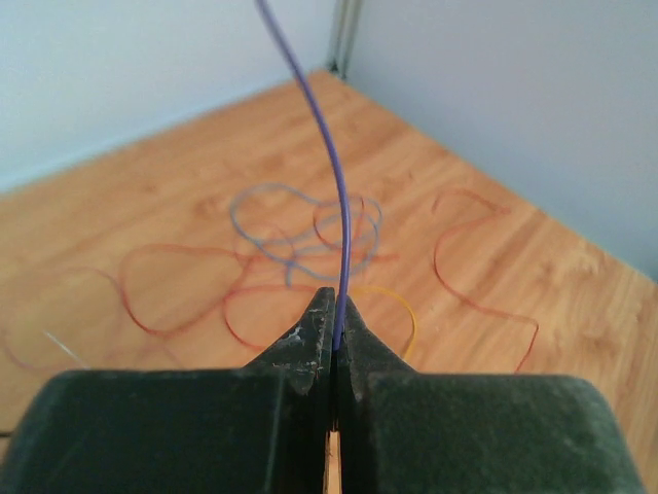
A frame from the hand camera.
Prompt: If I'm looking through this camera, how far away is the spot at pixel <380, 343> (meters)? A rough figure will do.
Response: I'd say 0.10 meters.

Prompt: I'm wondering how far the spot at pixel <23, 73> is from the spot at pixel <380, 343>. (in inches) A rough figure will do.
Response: I'd say 19 inches.

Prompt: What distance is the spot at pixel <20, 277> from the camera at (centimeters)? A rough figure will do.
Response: The spot at pixel <20, 277> sits about 39 centimeters away.

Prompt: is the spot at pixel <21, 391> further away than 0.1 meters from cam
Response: Yes

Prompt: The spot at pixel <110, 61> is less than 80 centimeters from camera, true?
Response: Yes

